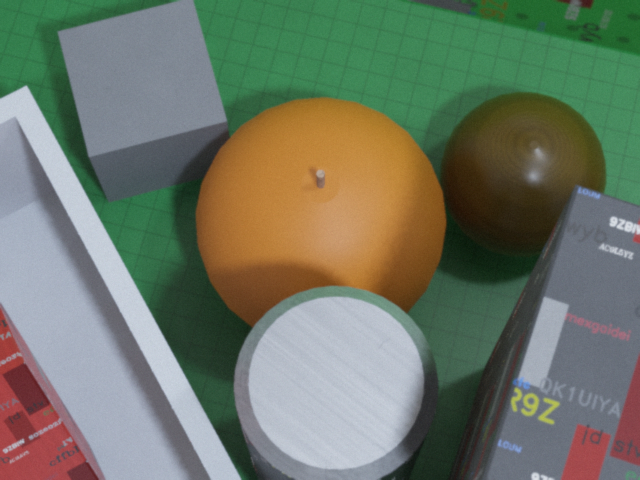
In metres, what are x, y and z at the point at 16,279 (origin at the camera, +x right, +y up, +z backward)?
(-0.108, -0.014, -0.519)

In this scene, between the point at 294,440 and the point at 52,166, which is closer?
the point at 294,440

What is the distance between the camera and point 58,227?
52.5 centimetres

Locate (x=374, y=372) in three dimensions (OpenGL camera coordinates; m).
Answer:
(0.014, -0.034, -0.375)

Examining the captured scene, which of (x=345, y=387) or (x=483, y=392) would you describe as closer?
(x=345, y=387)

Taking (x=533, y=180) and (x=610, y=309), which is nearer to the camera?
(x=610, y=309)

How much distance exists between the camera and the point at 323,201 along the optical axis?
450 millimetres

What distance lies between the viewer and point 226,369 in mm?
512

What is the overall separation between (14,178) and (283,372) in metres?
0.167

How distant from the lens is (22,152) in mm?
486

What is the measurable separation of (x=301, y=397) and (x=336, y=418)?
0.010 m

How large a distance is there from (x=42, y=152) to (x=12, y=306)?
0.267 ft

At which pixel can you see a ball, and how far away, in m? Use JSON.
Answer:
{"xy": [518, 170], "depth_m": 0.475}

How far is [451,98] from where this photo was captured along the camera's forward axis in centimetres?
54.2

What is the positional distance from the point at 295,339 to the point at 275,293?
0.079m

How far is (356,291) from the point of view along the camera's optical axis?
38.5 centimetres

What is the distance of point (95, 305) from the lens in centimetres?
51.6

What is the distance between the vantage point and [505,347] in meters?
0.403
